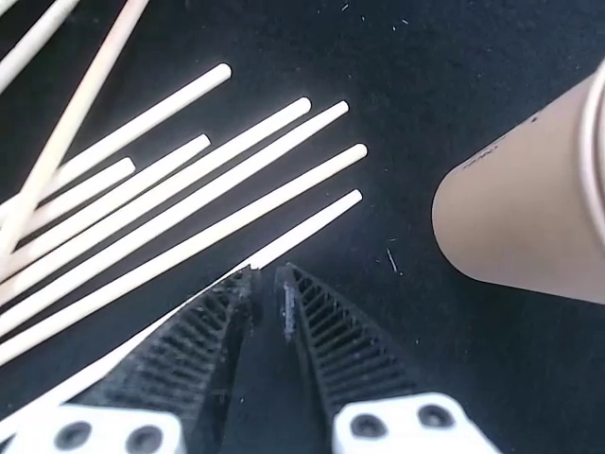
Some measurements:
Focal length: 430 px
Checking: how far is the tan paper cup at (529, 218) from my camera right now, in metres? 0.109
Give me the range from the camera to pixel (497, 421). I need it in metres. 0.168
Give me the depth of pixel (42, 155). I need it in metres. 0.141
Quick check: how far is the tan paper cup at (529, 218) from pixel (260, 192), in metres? 0.088
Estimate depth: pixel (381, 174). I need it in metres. 0.168
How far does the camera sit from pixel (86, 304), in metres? 0.143
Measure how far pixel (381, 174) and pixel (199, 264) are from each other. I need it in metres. 0.077
